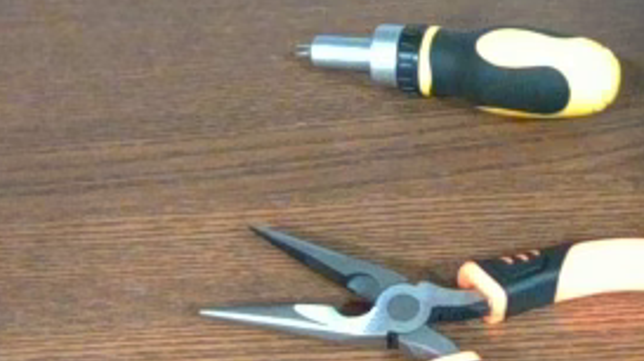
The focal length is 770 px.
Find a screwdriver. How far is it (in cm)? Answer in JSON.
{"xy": [524, 71], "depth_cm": 25.1}
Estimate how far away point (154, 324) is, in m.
0.233
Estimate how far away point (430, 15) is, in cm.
30.8
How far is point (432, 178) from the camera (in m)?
0.261
